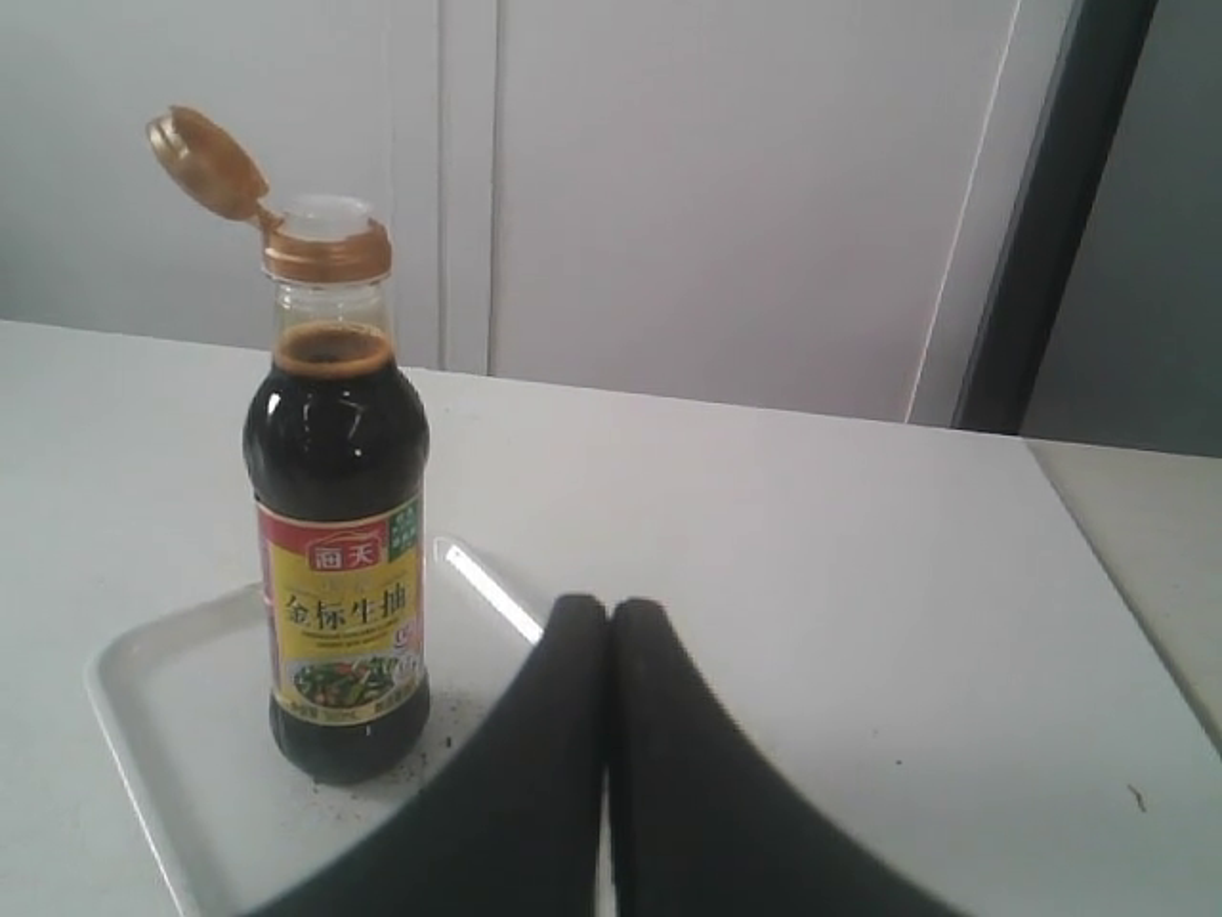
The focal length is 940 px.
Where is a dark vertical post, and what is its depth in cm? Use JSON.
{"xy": [1053, 213], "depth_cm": 94.5}
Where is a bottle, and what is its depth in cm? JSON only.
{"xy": [340, 572], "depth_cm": 34.8}
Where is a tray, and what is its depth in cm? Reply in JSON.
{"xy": [172, 765], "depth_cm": 40.4}
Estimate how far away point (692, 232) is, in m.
1.060
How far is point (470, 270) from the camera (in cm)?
113.9
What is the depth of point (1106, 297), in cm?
94.2
